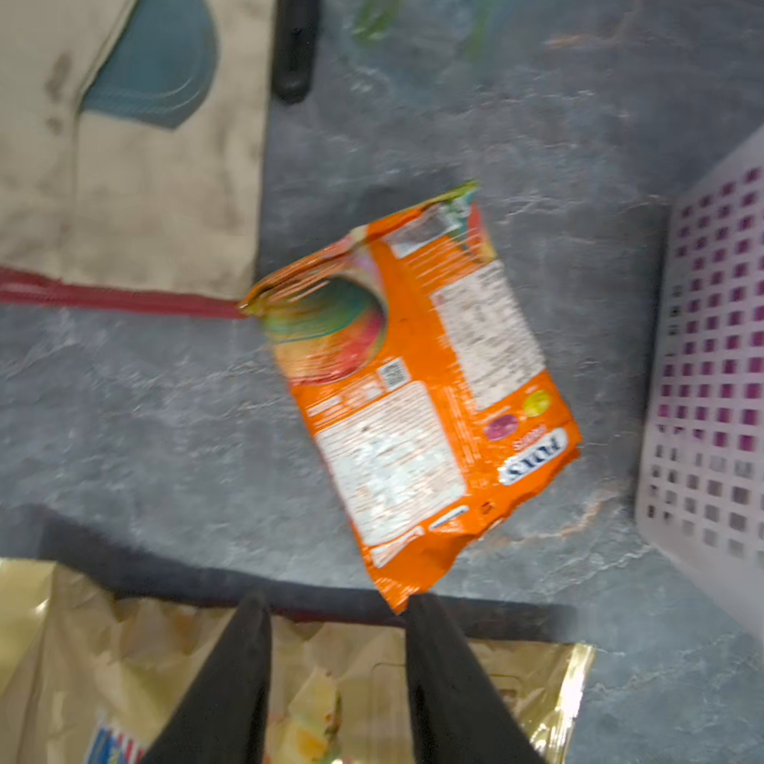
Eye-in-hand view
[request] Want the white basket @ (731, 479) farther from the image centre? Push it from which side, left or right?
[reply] Left.
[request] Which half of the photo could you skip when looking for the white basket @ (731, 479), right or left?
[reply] Left.
